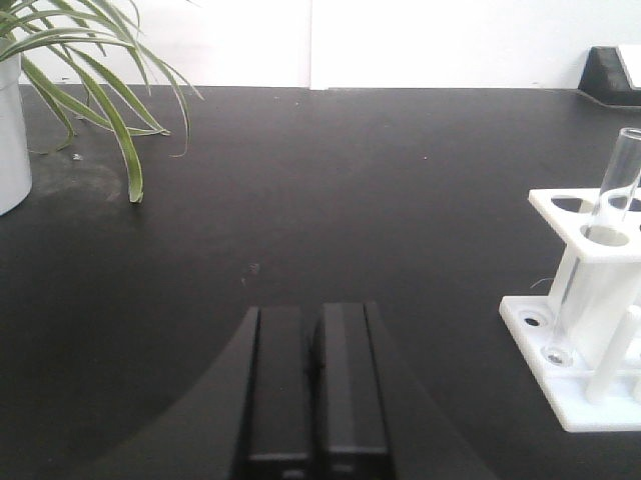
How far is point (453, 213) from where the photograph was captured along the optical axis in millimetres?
468

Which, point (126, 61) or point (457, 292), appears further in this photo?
point (126, 61)

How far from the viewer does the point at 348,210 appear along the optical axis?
0.470 meters

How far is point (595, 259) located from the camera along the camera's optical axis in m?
0.248

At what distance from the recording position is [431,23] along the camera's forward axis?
2.509 ft

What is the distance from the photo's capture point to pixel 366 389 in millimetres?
86

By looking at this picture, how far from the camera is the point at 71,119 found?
2.132 ft

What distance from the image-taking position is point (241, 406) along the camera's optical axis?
79 mm

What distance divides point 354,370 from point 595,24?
87.9 centimetres

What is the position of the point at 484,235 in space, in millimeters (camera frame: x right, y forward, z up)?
(154, 437, -15)

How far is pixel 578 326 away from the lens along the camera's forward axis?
29.1 centimetres

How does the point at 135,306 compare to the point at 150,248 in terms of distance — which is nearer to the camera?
the point at 135,306

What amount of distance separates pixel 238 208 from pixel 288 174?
88 millimetres

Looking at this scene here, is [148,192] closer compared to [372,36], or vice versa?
[148,192]

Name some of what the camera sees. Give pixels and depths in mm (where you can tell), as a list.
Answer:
- clear glass test tube [614,204]
- white pot [11,141]
- white holed tube rack [591,330]: 291 mm

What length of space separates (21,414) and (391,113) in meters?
0.574

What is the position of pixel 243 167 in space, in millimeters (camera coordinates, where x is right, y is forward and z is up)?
(-73, 546, 57)

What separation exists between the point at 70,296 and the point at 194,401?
1.032ft
